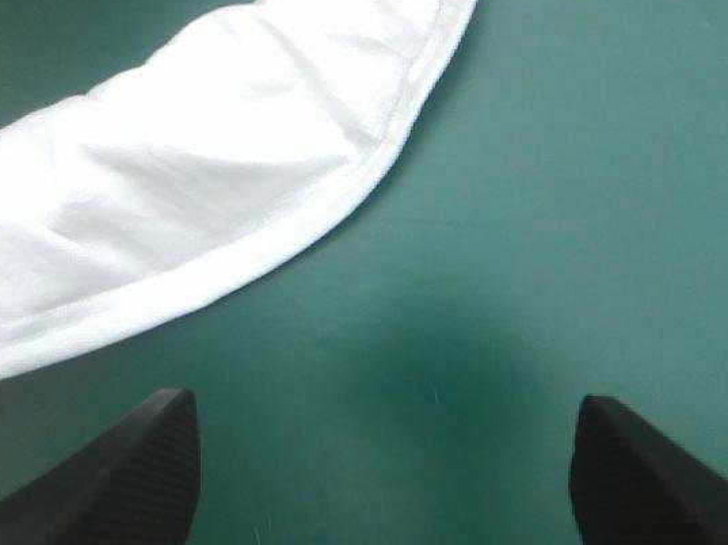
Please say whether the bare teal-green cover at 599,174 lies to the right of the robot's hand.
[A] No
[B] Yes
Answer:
[B] Yes
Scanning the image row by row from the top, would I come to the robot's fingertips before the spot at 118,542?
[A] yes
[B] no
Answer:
[A] yes
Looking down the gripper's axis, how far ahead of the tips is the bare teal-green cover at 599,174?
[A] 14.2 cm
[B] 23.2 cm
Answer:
[A] 14.2 cm
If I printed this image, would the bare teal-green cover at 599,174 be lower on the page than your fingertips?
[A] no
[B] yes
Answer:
[A] no
